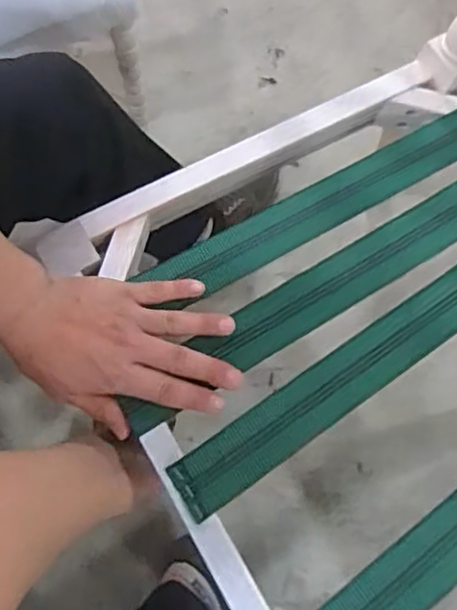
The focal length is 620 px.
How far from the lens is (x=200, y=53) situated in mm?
1094

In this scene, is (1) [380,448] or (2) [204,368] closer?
(2) [204,368]

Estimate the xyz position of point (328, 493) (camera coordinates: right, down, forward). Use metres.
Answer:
(0.132, 0.248, 0.929)

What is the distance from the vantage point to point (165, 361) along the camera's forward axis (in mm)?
516

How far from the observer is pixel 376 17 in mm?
1111

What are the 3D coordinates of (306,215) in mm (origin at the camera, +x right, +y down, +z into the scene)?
(70, -84, 573)

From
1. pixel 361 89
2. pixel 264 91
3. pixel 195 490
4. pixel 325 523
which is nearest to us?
pixel 195 490

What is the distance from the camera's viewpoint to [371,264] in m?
0.569

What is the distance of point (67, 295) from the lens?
1.646ft

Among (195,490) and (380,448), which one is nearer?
(195,490)

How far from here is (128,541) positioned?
902 millimetres

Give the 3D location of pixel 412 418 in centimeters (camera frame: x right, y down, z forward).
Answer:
(26.4, 15.6, 98.4)

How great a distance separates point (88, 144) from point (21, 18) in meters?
0.202

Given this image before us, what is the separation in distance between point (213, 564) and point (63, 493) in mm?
125

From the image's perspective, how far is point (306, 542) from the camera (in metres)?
0.914

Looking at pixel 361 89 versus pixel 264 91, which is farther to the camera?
pixel 264 91

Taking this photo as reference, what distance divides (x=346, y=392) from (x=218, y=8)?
33.69 inches

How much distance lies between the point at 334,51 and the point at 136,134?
22.84 inches

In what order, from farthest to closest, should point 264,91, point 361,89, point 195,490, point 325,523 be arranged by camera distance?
point 264,91
point 325,523
point 361,89
point 195,490

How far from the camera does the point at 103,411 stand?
51.7cm

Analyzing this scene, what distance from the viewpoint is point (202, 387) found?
52.3 centimetres

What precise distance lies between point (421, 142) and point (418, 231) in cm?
8.8

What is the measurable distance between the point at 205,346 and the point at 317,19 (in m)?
0.829
